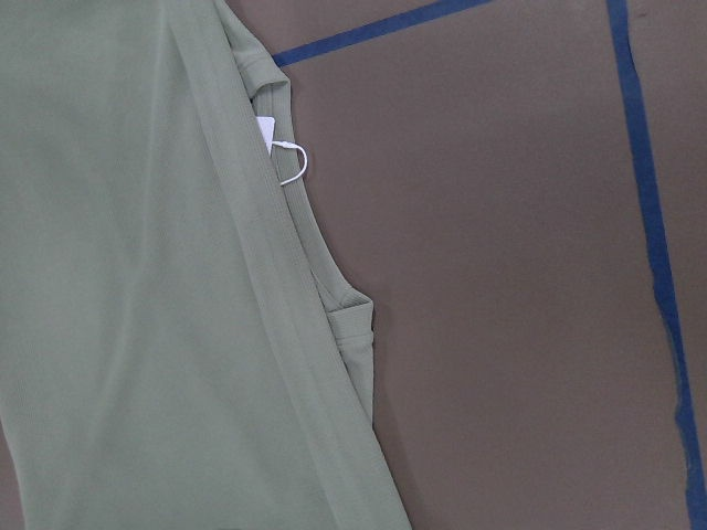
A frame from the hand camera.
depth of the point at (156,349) approximately 37.8 centimeters
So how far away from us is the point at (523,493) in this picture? approximately 29.7 centimeters
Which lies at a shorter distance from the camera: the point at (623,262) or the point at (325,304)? the point at (623,262)
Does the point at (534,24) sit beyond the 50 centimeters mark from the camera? no
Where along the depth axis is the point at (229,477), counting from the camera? approximately 35.8 centimeters
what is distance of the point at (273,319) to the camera approximately 34.6 centimeters
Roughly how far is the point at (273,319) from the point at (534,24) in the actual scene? approximately 24.3 centimeters
